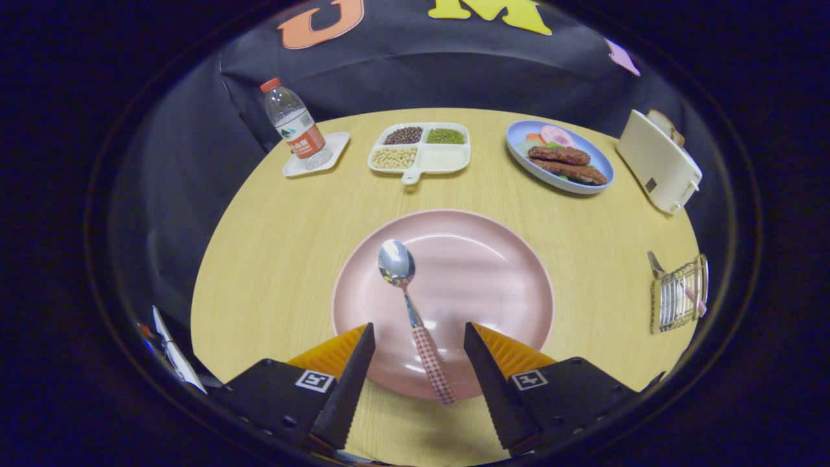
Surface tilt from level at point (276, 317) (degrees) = 0°
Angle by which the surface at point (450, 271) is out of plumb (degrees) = 89°
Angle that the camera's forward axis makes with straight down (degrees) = 30°
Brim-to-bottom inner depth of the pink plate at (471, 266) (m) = 0.02m
